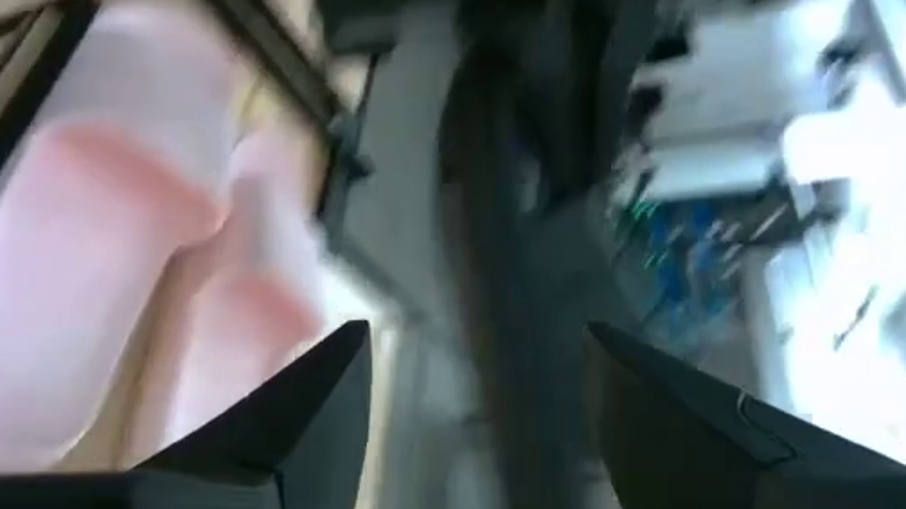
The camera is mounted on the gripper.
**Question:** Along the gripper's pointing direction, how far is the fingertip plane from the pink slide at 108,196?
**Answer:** Around 0.17 meters

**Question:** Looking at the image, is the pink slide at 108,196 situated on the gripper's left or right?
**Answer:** Left

